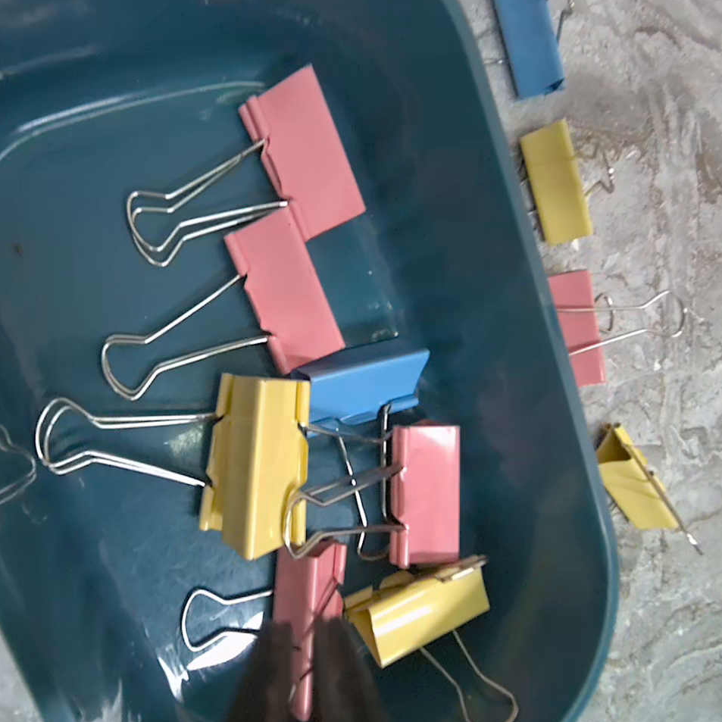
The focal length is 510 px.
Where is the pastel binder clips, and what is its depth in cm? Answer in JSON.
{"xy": [255, 464], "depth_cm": 15.2}
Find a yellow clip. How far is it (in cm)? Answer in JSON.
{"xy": [422, 611], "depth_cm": 18.5}
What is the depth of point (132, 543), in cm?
16.6
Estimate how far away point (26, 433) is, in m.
0.151
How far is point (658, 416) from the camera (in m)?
0.284
